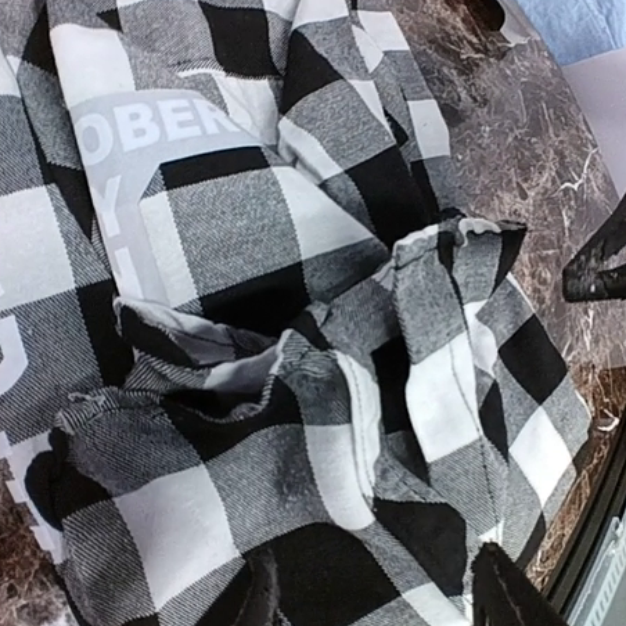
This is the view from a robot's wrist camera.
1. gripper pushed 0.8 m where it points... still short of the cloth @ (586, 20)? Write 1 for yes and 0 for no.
0
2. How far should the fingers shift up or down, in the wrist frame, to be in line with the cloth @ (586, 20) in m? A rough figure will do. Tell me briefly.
Should be 0.19 m up.
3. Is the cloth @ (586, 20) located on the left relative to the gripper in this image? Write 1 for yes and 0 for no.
0
